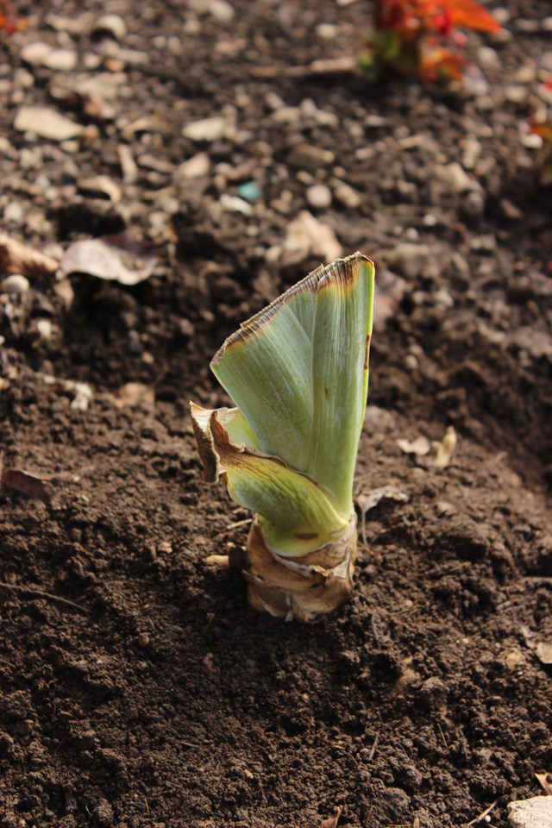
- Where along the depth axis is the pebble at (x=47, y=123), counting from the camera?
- 56.2 cm
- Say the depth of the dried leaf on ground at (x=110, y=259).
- 49.1 cm
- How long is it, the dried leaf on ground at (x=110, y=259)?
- 5.1 cm
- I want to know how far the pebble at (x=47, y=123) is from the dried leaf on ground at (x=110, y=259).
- 13.1 cm
